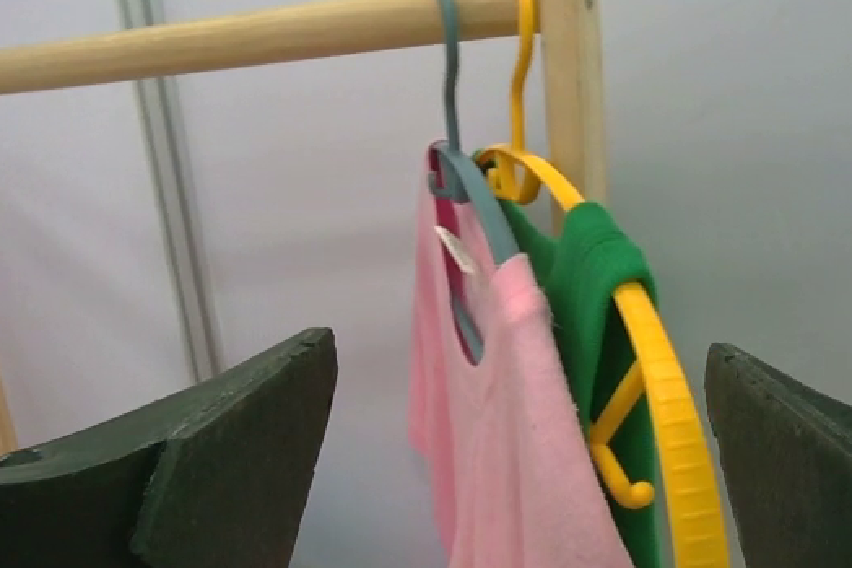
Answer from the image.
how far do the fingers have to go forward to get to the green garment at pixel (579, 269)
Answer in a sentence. The green garment at pixel (579, 269) lies ahead of the gripper tips, along the gripper axis, by 5.5 centimeters.
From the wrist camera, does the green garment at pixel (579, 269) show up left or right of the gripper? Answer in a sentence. To reach the green garment at pixel (579, 269), the hand has to go right.
